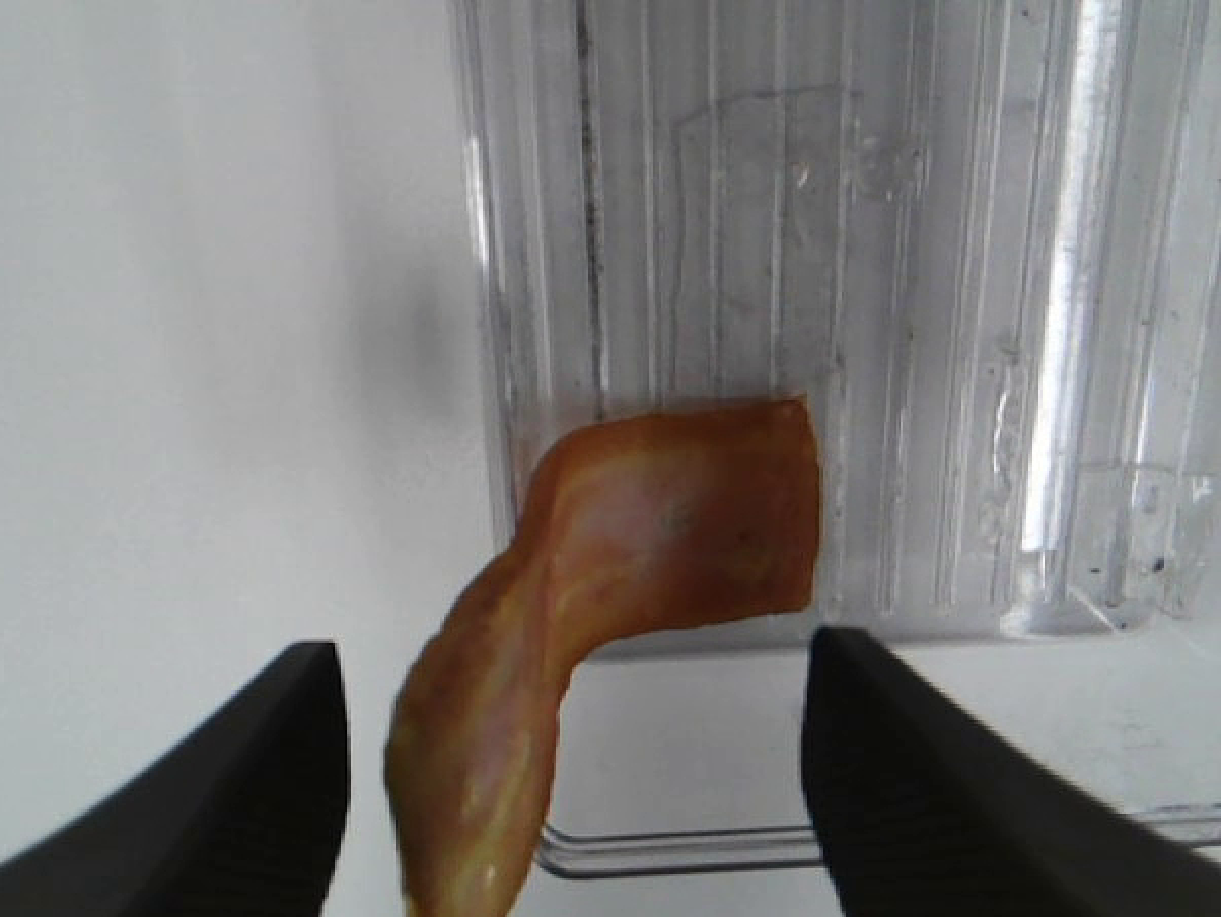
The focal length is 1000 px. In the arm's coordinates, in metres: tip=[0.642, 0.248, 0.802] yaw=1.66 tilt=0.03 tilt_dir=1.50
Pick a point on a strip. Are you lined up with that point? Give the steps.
Strip: pixel (623, 558)
Going straight down, the gripper lands at: (559, 584)
Offset right in the picture ≈ 0.014 m
Offset up in the picture ≈ -0.013 m (measured parallel to the ground, though from here the point appears above the landing spot)
Picture right, in the arm's axes = (cos(yaw), sin(yaw)) = (cos(1.66), sin(1.66)) = (-0.089, 0.996)
Picture up, in the arm's axes = (-sin(yaw), cos(yaw)) = (-0.996, -0.089)
Move = offset right * picture right + offset up * picture up = 0.014 * (-0.089, 0.996) + (-0.013) * (-0.996, -0.089) = (0.012, 0.015) m
Target = tip + move = (0.642, 0.248) + (0.012, 0.015) = (0.654, 0.263) m
Distance to move = sqrt(0.012^2 + 0.015^2) = 0.019 m
Lined up (within 0.02 m)? 0.019 < 0.02, so yes
